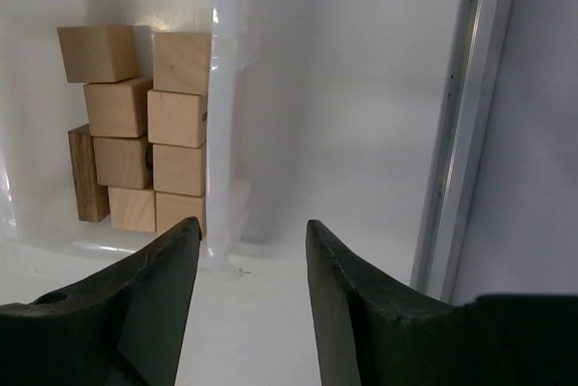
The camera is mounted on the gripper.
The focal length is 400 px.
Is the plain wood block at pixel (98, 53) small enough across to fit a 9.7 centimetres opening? yes
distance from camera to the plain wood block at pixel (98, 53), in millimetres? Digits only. 211
